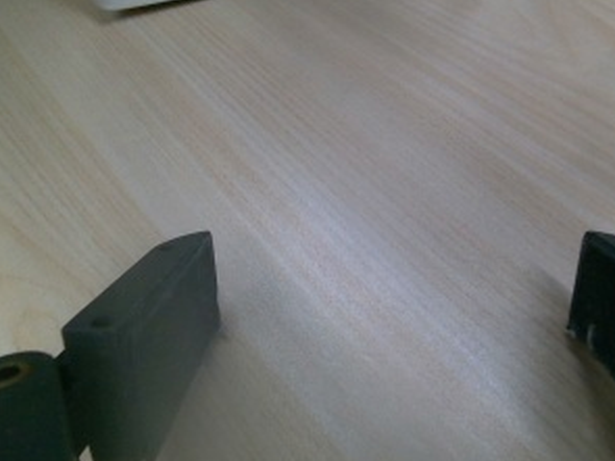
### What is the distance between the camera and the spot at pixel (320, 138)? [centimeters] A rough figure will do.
about 13 centimeters

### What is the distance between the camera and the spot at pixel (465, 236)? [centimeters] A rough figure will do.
about 11 centimeters

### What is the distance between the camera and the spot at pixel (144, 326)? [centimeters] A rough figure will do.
about 7 centimeters

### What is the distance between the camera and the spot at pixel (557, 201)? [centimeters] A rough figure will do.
about 11 centimeters

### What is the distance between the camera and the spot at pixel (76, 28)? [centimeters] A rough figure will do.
about 16 centimeters

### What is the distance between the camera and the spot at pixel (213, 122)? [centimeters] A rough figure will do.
about 14 centimeters

